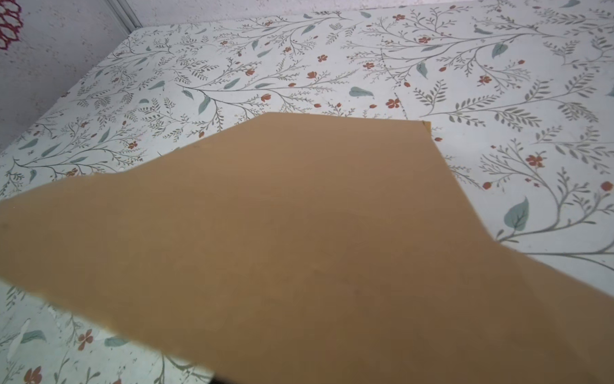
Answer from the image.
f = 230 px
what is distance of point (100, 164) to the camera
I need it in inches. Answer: 12.4 inches
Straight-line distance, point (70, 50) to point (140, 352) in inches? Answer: 25.4 inches
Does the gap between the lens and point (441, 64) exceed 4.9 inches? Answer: Yes
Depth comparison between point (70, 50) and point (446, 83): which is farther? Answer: Point (70, 50)
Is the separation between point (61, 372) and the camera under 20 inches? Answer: Yes
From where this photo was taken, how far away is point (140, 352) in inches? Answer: 7.4 inches
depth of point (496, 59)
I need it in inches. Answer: 11.4 inches
